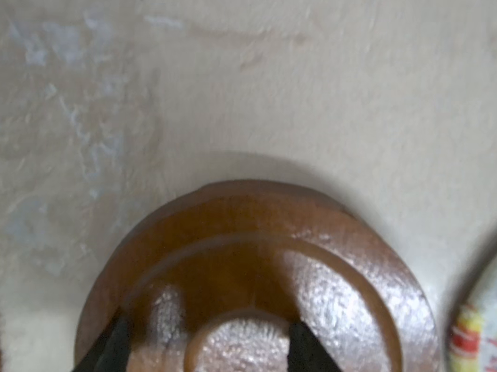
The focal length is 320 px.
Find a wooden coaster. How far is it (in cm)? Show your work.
Location: (251, 256)
Opposite edges: (79, 322), (429, 309)
Span in the image = sqrt((429 - 79)^2 + (322 - 309)^2) = 350 px
Actual span: about 9.9 cm
Depth = focal length * actual span / span in the image = 320 * 9.9 / 350 = 9.1 cm
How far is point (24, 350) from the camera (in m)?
0.10
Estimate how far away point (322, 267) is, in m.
0.08
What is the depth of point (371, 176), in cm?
8.8
